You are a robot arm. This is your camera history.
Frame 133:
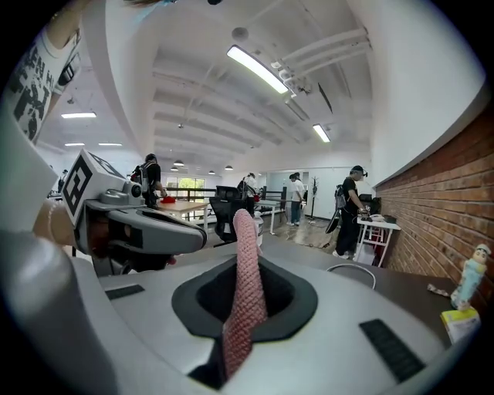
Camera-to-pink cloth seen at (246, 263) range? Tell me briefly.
About 0.08 m.
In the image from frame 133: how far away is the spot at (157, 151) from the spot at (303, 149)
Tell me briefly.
Best guess: 7.28 m.
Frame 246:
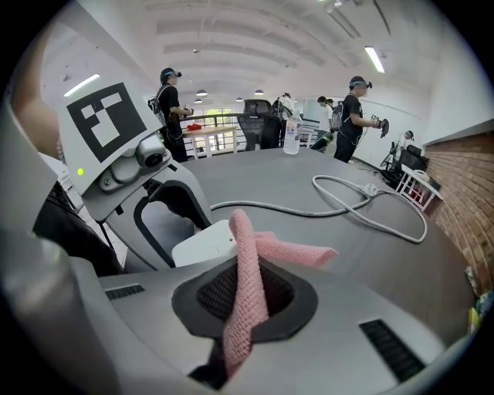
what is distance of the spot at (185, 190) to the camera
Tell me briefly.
It's 0.14 m away.
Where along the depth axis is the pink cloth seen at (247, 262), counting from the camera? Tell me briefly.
Maybe 0.08 m.
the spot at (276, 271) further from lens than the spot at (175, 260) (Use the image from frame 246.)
no
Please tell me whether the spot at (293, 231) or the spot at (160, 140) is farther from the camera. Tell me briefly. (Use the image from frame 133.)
The spot at (160, 140) is farther.
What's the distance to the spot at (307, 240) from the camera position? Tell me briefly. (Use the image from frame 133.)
I'd say 2.64 m.
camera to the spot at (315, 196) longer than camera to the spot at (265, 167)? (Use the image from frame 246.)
no
